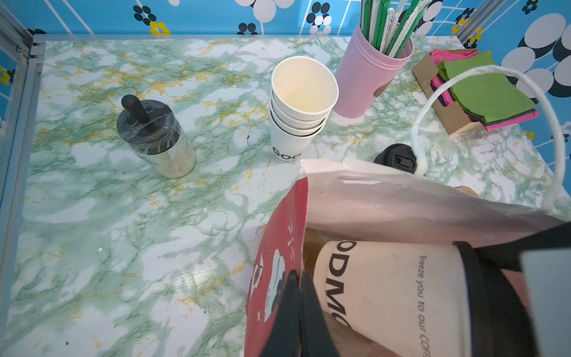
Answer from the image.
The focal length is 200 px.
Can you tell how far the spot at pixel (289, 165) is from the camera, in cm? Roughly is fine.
Estimated at 39 cm.
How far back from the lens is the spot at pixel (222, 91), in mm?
Close to 414 mm.
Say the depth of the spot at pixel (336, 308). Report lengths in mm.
It's 166 mm away.
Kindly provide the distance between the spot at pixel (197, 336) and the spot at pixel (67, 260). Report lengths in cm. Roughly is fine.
They're about 20 cm apart.
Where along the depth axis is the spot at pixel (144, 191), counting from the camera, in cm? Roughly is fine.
The depth is 32 cm.
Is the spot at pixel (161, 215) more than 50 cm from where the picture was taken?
No.
